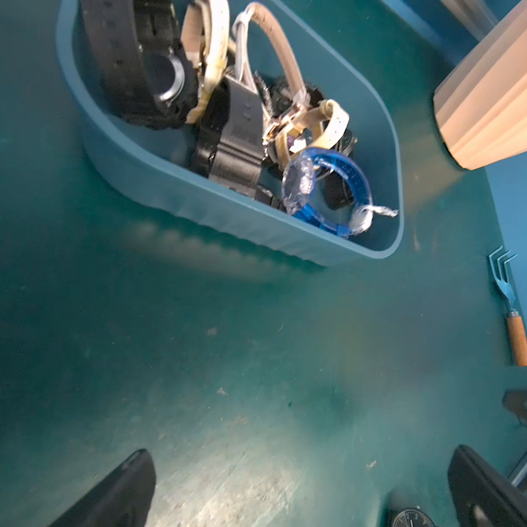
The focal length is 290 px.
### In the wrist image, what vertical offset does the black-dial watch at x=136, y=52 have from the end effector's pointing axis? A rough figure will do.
up: 5 in

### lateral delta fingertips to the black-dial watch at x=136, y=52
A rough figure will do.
left: 3 in

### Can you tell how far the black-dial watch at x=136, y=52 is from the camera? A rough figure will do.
6 in

